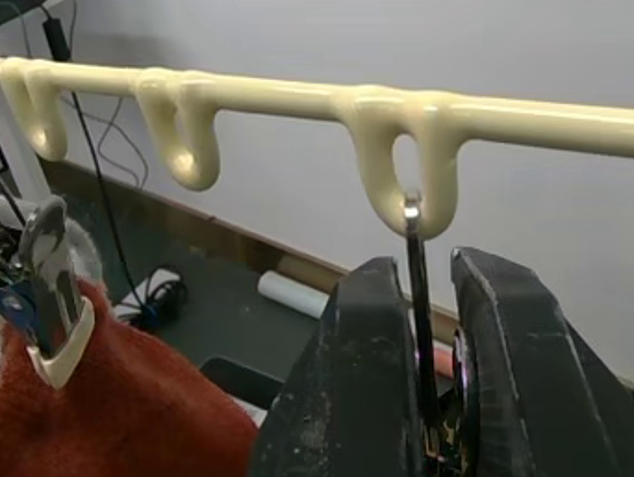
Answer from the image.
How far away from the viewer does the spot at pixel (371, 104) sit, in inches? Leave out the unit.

4

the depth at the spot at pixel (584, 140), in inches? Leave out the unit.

3

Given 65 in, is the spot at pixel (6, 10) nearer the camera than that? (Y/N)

Y

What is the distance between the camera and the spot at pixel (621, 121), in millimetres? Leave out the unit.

81

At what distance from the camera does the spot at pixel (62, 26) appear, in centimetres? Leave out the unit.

102

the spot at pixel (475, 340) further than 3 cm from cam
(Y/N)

Y

